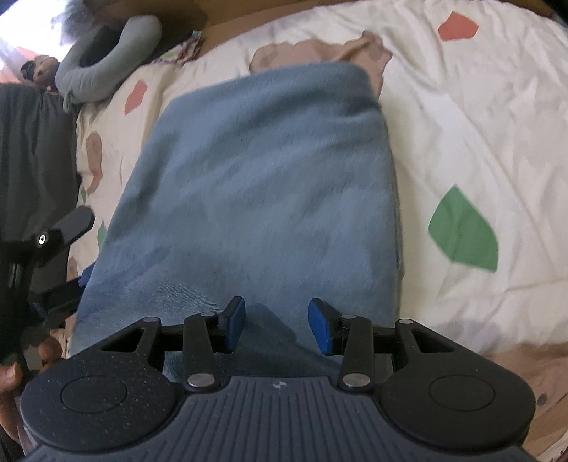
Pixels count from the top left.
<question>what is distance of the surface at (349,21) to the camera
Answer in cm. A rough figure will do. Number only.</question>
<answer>27</answer>
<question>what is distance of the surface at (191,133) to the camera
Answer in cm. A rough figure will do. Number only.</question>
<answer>20</answer>
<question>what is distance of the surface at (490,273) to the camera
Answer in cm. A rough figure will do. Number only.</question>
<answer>17</answer>
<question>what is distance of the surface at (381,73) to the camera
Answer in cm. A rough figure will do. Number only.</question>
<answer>24</answer>
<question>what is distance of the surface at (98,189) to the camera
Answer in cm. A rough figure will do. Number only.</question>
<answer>46</answer>
